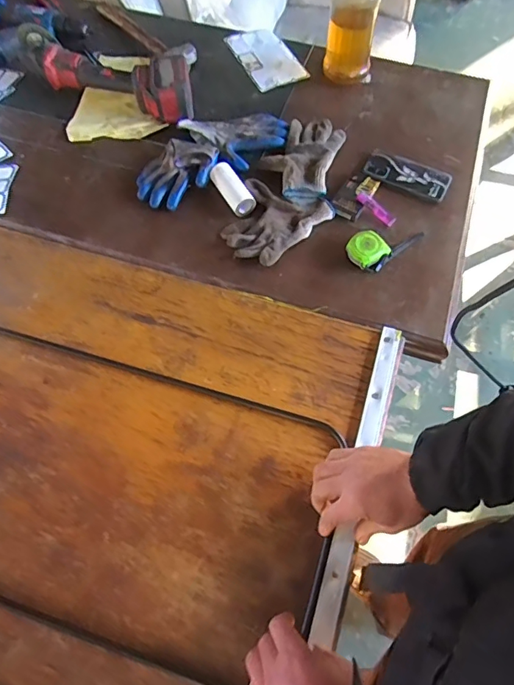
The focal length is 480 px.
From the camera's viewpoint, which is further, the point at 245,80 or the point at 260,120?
the point at 245,80

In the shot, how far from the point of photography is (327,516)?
572mm

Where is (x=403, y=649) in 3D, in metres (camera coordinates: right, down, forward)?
(0.122, 0.255, 0.395)

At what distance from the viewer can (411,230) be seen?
2.656ft

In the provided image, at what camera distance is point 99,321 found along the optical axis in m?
0.769

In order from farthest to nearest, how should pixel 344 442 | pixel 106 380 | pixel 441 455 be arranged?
pixel 106 380 > pixel 344 442 > pixel 441 455

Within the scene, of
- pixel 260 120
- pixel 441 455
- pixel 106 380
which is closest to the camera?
pixel 441 455

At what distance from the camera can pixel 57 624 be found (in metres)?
0.584

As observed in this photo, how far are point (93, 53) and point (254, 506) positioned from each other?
1045 mm

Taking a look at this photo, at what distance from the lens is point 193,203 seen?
2.821 ft

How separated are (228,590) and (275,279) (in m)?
0.456

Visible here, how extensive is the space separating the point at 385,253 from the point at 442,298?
0.116m

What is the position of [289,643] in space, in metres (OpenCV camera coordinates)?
(0.033, 0.303, 0.484)

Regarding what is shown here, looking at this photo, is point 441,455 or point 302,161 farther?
point 302,161

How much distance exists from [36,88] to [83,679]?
108.5 cm

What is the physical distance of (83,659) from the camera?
22.51 inches

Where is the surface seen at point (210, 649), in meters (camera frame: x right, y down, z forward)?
(-0.054, 0.360, 0.567)

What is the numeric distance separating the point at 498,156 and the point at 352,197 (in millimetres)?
1434

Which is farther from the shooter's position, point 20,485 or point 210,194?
point 210,194

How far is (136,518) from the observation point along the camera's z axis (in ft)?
2.083

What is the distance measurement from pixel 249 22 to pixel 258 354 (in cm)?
132.9

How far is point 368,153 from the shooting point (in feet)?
2.865

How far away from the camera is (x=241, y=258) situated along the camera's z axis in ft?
2.610
